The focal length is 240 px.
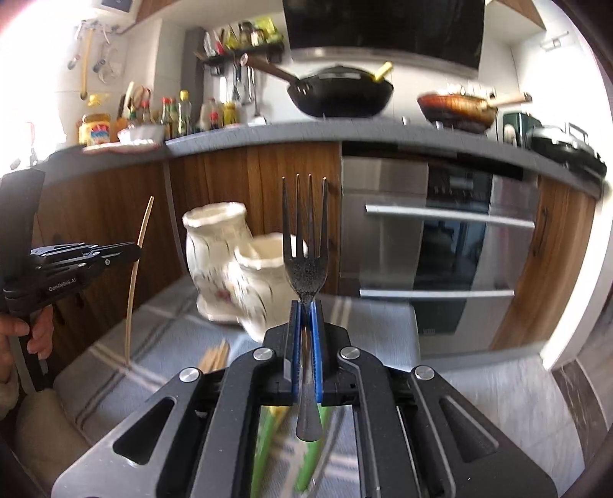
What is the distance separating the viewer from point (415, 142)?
16.35 inches

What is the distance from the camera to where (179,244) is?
25.43 inches

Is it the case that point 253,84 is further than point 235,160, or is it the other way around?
point 253,84

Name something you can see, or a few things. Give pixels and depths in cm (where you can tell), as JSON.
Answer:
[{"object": "steel oven", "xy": [440, 245], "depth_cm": 51.9}, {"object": "grey striped cloth", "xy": [161, 337], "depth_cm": 27.4}, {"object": "chopstick", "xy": [132, 287]}, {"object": "dark metal fork", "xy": [305, 264], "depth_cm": 13.4}]

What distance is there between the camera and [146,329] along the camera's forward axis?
284mm

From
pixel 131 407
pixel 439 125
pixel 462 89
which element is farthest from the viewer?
pixel 462 89

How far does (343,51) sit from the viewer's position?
0.74m

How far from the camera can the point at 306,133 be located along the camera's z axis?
0.45 metres

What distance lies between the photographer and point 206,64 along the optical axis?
2.676ft

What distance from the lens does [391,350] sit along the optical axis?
25.4 centimetres

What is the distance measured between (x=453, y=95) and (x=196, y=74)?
113.0 cm

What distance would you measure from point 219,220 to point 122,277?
386 mm

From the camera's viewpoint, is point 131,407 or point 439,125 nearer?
point 131,407

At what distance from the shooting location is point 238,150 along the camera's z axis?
511 mm

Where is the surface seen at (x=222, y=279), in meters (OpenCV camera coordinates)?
(-0.094, 0.033, 0.261)

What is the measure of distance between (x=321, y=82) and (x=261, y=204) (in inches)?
15.44

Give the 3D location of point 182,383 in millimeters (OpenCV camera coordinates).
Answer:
(-40, 43, 61)

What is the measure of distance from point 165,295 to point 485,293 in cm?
76.5
